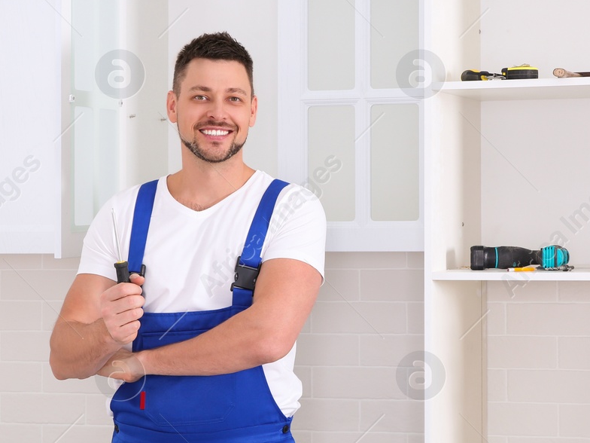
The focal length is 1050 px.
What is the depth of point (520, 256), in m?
2.750
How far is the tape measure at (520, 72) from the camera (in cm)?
273.6
